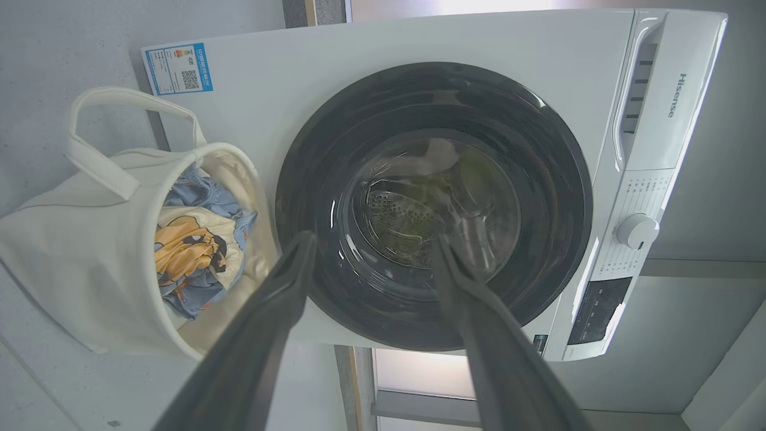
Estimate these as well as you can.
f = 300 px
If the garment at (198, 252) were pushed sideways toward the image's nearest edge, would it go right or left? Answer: left
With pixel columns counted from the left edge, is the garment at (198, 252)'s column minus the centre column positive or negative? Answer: negative
